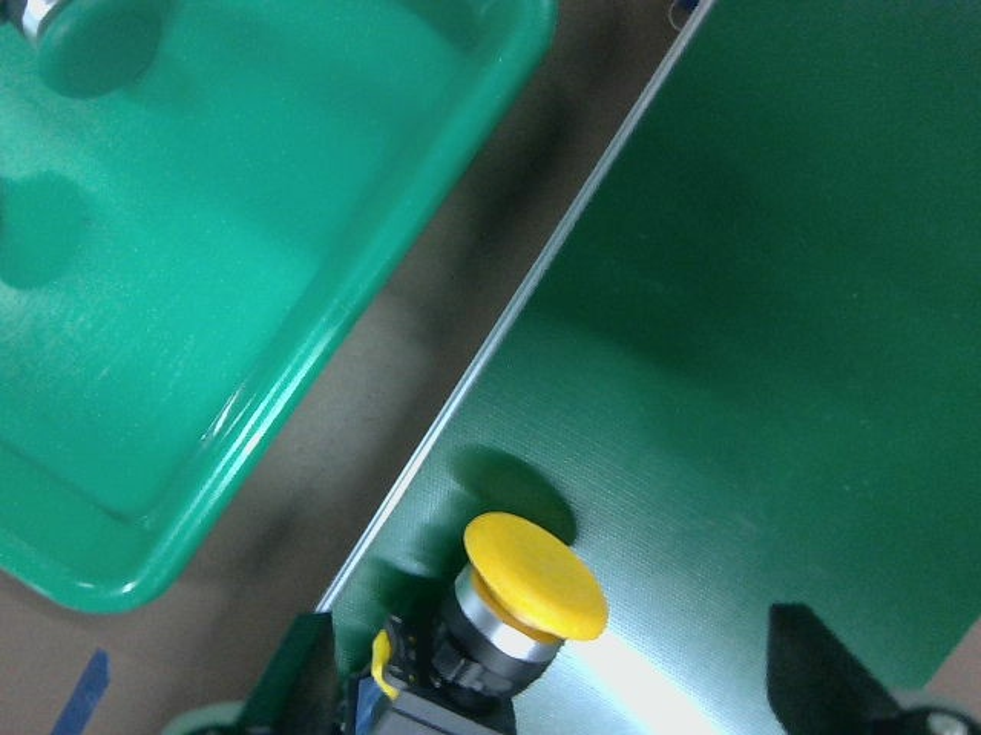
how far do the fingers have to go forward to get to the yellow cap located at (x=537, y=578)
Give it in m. 0.009 m.
